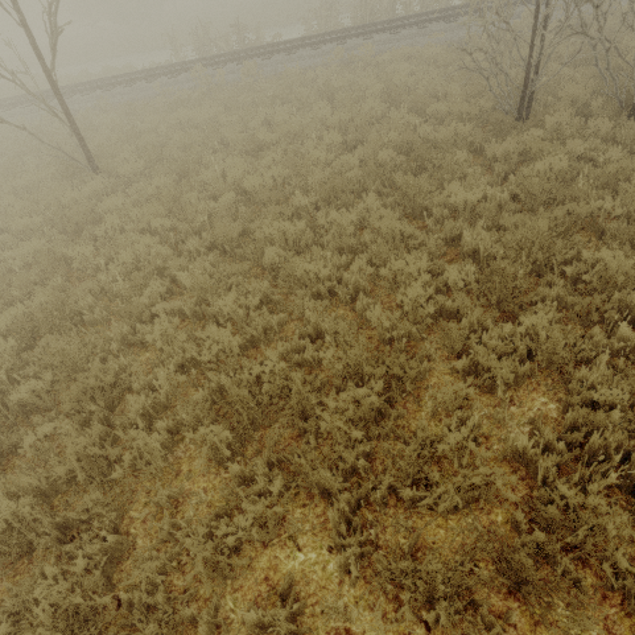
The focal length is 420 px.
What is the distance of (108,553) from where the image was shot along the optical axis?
3449 millimetres

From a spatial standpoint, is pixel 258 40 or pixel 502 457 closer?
pixel 502 457

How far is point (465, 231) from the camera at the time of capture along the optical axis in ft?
19.6

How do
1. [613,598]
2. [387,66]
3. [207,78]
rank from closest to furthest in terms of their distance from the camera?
1. [613,598]
2. [387,66]
3. [207,78]

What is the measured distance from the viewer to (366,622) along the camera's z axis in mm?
2783

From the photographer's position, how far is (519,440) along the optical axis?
3.64m

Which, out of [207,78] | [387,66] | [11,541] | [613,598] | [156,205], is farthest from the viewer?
[207,78]

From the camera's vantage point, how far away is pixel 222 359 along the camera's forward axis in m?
5.47

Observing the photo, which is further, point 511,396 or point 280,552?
point 511,396

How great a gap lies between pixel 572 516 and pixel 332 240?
470cm

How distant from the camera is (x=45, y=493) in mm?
4238

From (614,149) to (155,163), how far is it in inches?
390

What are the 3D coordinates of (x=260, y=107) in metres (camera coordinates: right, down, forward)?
(-1.68, -6.19, 12.73)

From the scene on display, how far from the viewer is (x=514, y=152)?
7.90 meters

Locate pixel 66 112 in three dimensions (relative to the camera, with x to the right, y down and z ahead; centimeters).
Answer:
(-582, -473, 996)

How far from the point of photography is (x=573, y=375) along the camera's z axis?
436cm

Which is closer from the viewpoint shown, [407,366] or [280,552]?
[280,552]

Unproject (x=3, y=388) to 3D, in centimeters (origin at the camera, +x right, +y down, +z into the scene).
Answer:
(-404, 92, 538)

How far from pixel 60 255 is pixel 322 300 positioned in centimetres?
538

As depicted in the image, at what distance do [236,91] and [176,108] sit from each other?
84.3 inches

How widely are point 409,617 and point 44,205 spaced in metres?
11.1

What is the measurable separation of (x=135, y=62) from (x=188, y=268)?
29.7 metres

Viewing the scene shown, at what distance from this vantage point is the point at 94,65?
105 ft
